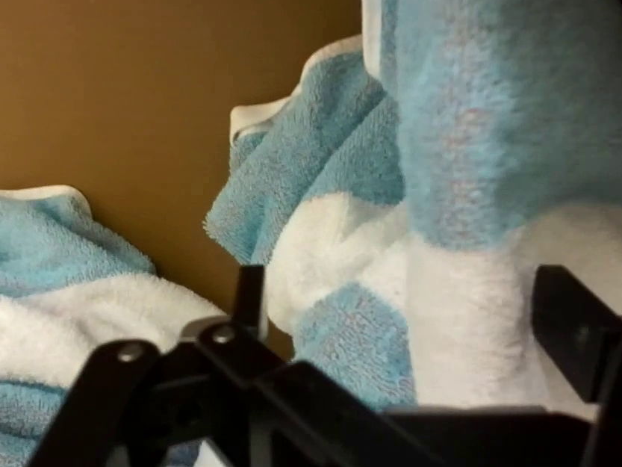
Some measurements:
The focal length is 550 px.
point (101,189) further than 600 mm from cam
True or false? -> False
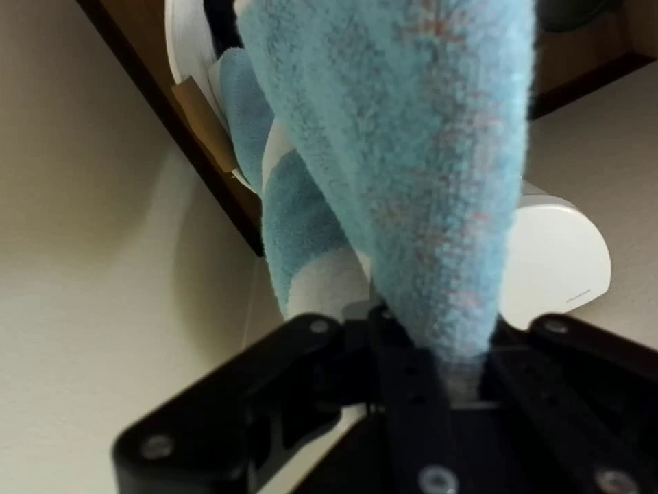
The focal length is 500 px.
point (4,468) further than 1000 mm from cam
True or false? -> False
